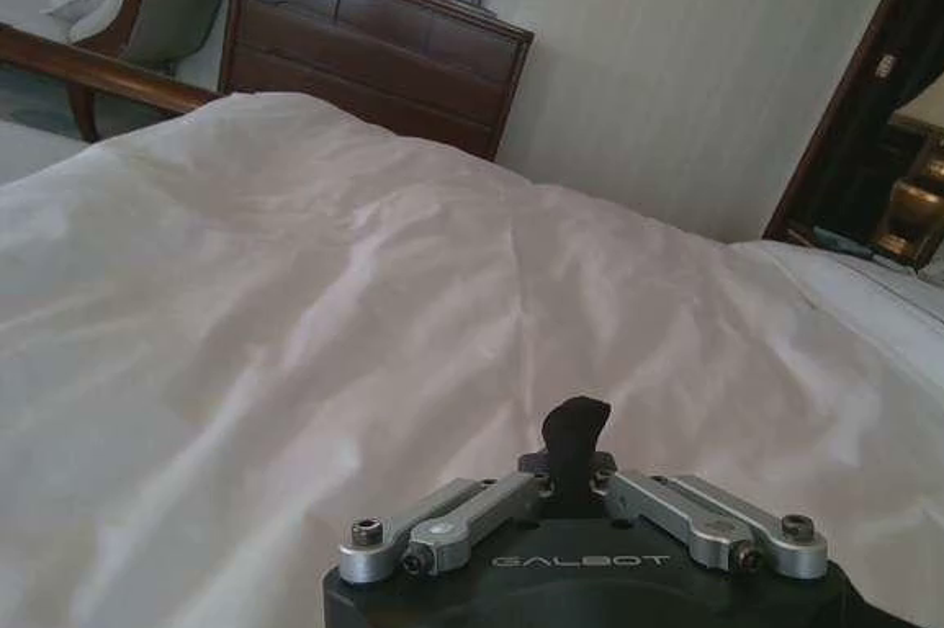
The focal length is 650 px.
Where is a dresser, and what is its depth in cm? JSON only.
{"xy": [401, 54], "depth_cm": 256.6}
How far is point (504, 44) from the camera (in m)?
2.59
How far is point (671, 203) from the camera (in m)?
3.44
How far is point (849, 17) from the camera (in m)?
3.11
